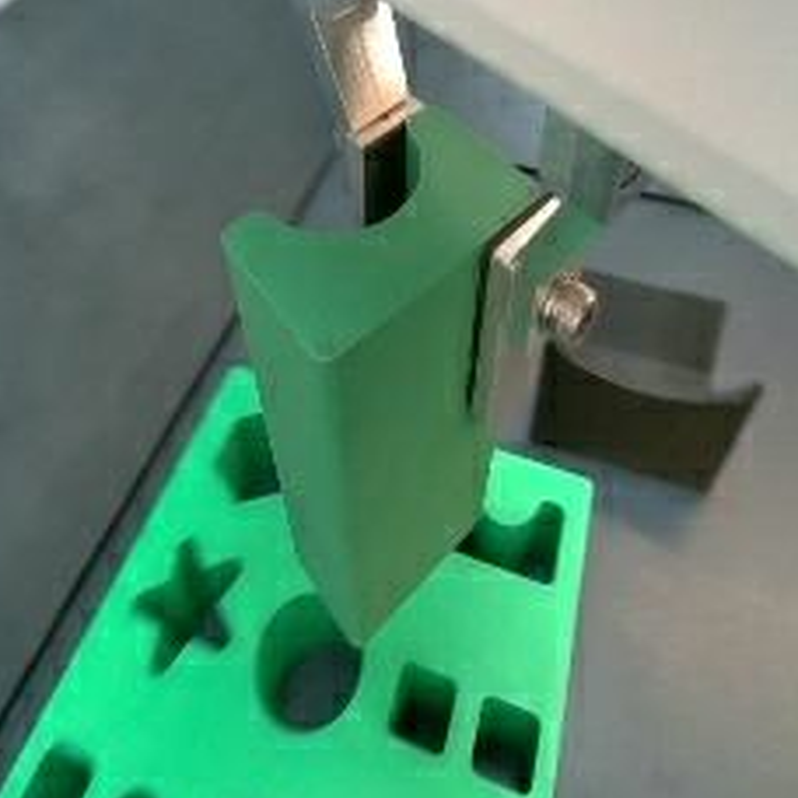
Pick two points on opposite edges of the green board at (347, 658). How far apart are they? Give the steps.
Actual span ≈ 23.4 cm
Edges: (93, 627), (565, 686)
Span in the image = √((565 − 93)² + (686 − 627)²) = 476 px
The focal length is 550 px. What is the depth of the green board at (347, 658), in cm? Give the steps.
Depth = focal length × actual span / span in the image = 550 × 23.4 / 476 = 27.0 cm
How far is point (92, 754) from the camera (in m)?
0.25
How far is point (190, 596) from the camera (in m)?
0.31
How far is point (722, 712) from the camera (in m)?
0.29
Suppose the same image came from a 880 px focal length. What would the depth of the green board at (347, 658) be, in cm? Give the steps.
Depth = focal length × actual span / span in the image = 880 × 23.4 / 476 = 43.3 cm
